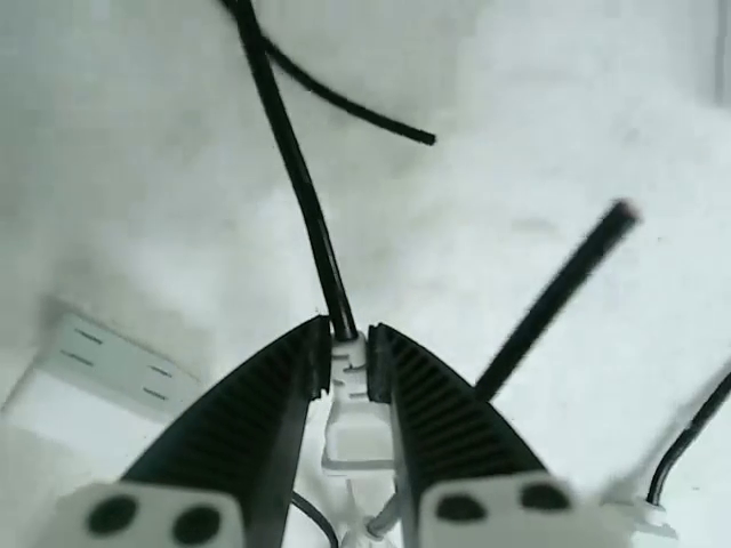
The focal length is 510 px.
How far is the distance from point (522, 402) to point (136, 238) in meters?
0.136

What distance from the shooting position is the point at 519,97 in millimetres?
149

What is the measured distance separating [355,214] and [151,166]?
5.7 cm

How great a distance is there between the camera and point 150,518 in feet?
0.232

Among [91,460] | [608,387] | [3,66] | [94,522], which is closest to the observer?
[94,522]

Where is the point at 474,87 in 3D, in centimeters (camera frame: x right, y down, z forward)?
(2.8, -5.3, 14.6)

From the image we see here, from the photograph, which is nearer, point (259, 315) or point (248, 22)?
point (248, 22)

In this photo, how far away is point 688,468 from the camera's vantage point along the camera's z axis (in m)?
0.203

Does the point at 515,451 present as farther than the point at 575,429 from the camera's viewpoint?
No

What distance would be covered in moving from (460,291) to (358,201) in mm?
45

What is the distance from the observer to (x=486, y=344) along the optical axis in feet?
0.567

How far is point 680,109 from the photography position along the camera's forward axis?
158mm

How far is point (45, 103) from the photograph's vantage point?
0.131 metres

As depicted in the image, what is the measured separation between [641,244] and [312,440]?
0.416ft

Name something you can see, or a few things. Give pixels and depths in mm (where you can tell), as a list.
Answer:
- white outlet socket (98, 371)
- white two-prong plug (347, 413): 130 mm

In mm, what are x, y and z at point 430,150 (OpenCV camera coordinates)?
(15, -36, 150)

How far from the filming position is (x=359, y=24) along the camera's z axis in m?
0.137

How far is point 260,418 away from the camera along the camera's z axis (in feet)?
0.320
